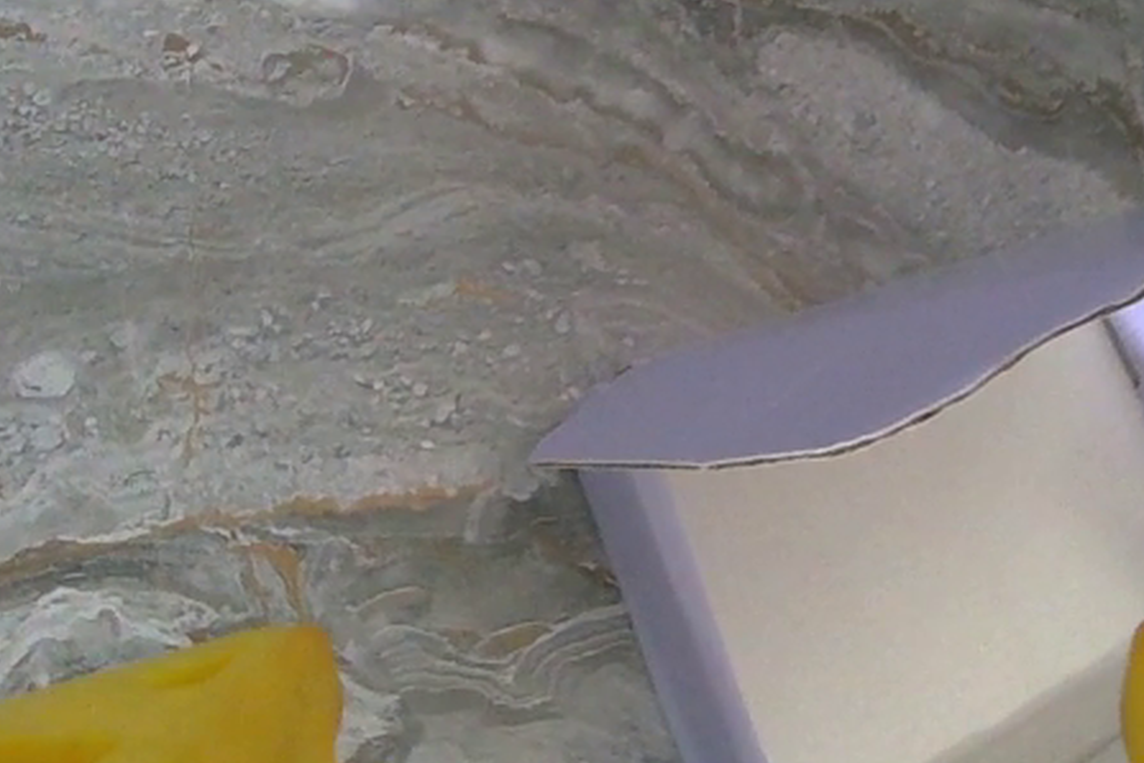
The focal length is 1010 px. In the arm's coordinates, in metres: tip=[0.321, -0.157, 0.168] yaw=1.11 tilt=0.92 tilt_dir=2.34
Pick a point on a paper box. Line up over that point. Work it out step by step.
Paper box: at (891, 510)
Where the gripper would land: (449, 709)
Error right in the picture ≈ 0.117 m
Error up in the picture ≈ 0.054 m
Picture right, in the arm's axes = (cos(yaw), sin(yaw)) = (cos(1.11), sin(1.11)) = (0.445, 0.896)
Picture up, in the arm's axes = (-sin(yaw), cos(yaw)) = (-0.896, 0.445)
Move = error right × picture right + error up × picture up = 0.117 × (0.445, 0.896) + 0.054 × (-0.896, 0.445) = (0.004, 0.129) m
Target = tip + move = (0.321, -0.157) + (0.004, 0.129) = (0.325, -0.028) m
Distance to move = √(0.004² + 0.129²) = 0.129 m
Lined up already (within 0.02 m)? 0.129 ≥ 0.02, so no
